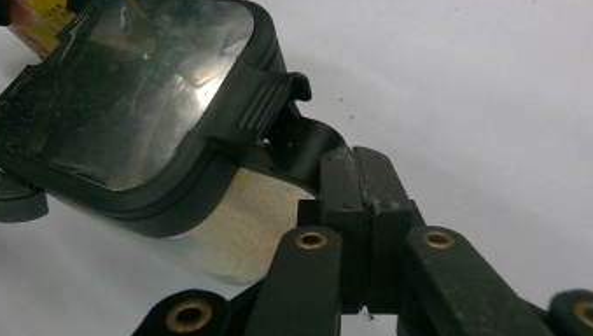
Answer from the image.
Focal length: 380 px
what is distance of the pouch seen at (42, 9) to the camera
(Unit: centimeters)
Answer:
Looking through the camera, the pouch seen at (42, 9) is about 20.4 centimeters away.
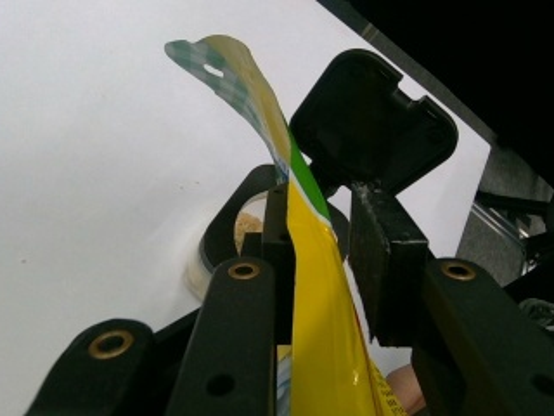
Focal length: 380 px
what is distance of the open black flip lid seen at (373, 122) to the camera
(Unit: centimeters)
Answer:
Looking through the camera, the open black flip lid seen at (373, 122) is about 18.7 centimeters away.
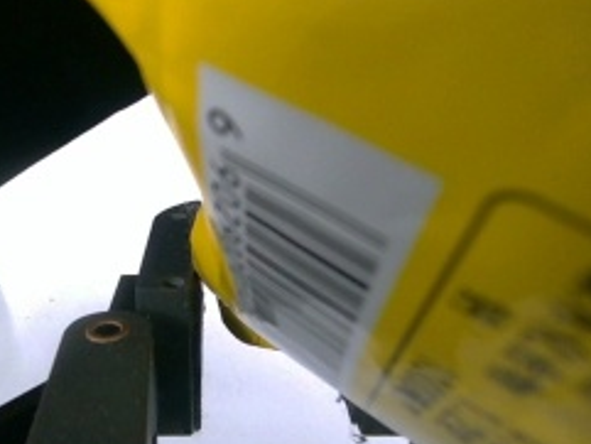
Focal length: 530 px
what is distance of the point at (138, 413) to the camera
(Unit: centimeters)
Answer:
Looking through the camera, the point at (138, 413) is about 5.9 centimeters away.
